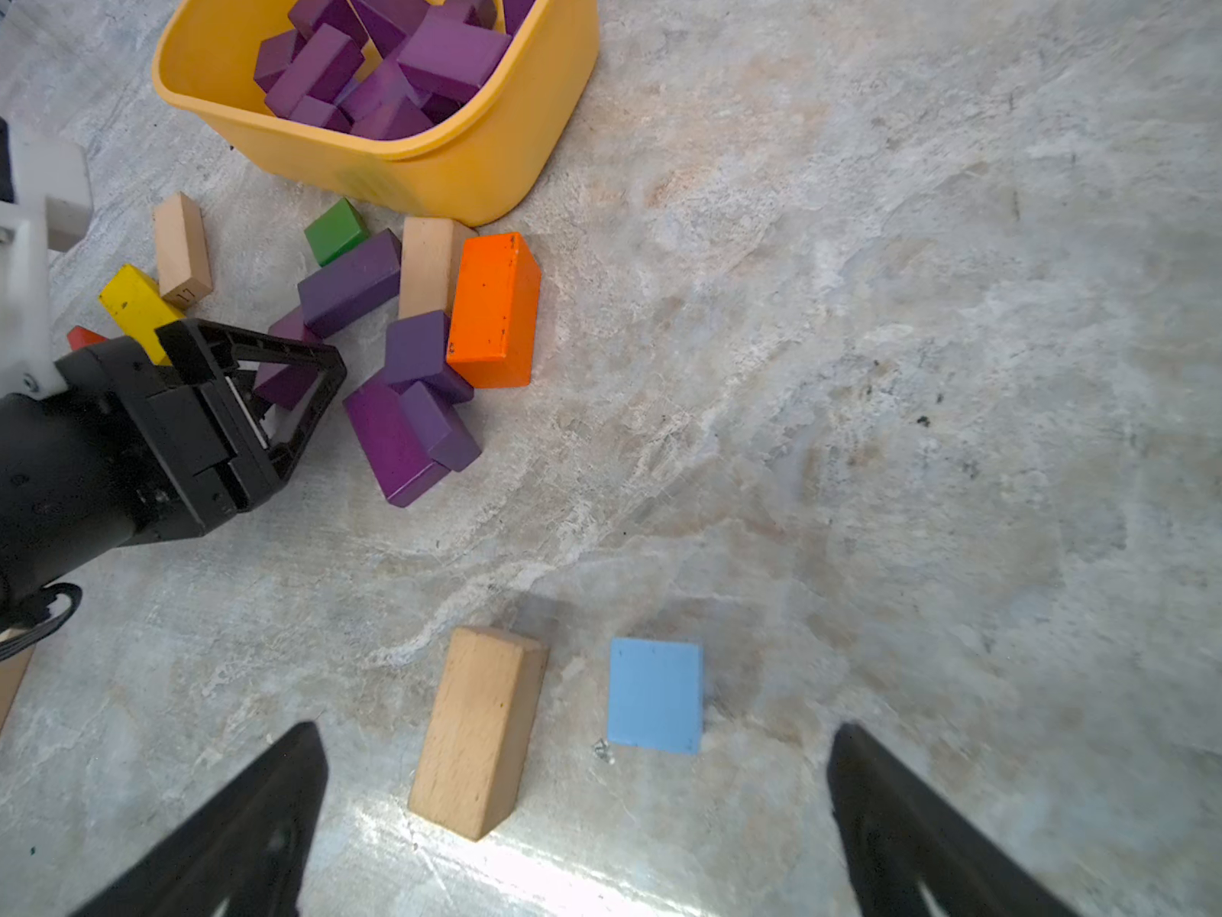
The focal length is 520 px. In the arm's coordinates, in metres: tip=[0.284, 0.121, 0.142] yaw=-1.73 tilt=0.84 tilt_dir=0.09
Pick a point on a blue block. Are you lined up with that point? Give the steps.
Blue block: pixel (654, 717)
Going straight down, the gripper lands at: (664, 704)
Gap right in the picture ≈ -0.003 m
Gap up in the picture ≈ -0.005 m
Picture right, in the arm's axes = (cos(yaw), sin(yaw)) = (cos(-1.73), sin(-1.73)) = (-0.159, -0.987)
Picture up, in the arm's axes = (-sin(yaw), cos(yaw)) = (0.987, -0.159)
Move = gap right * picture right + gap up * picture up = -0.003 * (-0.159, -0.987) + (-0.005) * (0.987, -0.159) = (-0.004, 0.004) m
New position = tip + move = (0.284, 0.121) + (-0.004, 0.004) = (0.280, 0.125) m
Length of the move = sqrt((-0.004)^2 + 0.004^2) = 0.006 m
Lined up (within 0.02 m)? 0.006 < 0.02, so yes
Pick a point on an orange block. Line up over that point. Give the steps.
Orange block: pixel (496, 303)
Going straight down, the gripper lands at: (664, 704)
Gap right in the picture ≈ -0.072 m
Gap up in the picture ≈ 0.163 m
Picture right, in the arm's axes = (cos(yaw), sin(yaw)) = (cos(-1.73), sin(-1.73)) = (-0.159, -0.987)
Picture up, in the arm's axes = (-sin(yaw), cos(yaw)) = (0.987, -0.159)
Move = gap right * picture right + gap up * picture up = -0.072 * (-0.159, -0.987) + 0.163 * (0.987, -0.159) = (0.172, 0.045) m
New position = tip + move = (0.284, 0.121) + (0.172, 0.045) = (0.456, 0.166) m
Length of the move = sqrt(0.172^2 + 0.045^2) = 0.178 m
Lined up already (within 0.02 m)? 0.178 >= 0.02, so no
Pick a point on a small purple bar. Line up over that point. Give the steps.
Small purple bar: pixel (445, 437)
Going straight down, the gripper lands at: (664, 704)
Gap right in the picture ≈ -0.097 m
Gap up in the picture ≈ 0.104 m
Picture right, in the arm's axes = (cos(yaw), sin(yaw)) = (cos(-1.73), sin(-1.73)) = (-0.159, -0.987)
Picture up, in the arm's axes = (-sin(yaw), cos(yaw)) = (0.987, -0.159)
Move = gap right * picture right + gap up * picture up = -0.097 * (-0.159, -0.987) + 0.104 * (0.987, -0.159) = (0.118, 0.079) m
New position = tip + move = (0.284, 0.121) + (0.118, 0.079) = (0.402, 0.200) m
Length of the move = sqrt(0.118^2 + 0.079^2) = 0.142 m
Lined up already (within 0.02 m)? 0.142 >= 0.02, so no
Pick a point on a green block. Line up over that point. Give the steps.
Green block: pixel (338, 231)
Going straight down, the gripper lands at: (664, 704)
Gap right in the picture ≈ -0.186 m
Gap up in the picture ≈ 0.239 m
Picture right, in the arm's axes = (cos(yaw), sin(yaw)) = (cos(-1.73), sin(-1.73)) = (-0.159, -0.987)
Picture up, in the arm's axes = (-sin(yaw), cos(yaw)) = (0.987, -0.159)
Move = gap right * picture right + gap up * picture up = -0.186 * (-0.159, -0.987) + 0.239 * (0.987, -0.159) = (0.265, 0.146) m
New position = tip + move = (0.284, 0.121) + (0.265, 0.146) = (0.549, 0.267) m
Length of the move = sqrt(0.265^2 + 0.146^2) = 0.303 m
Lined up already (within 0.02 m)? 0.303 >= 0.02, so no
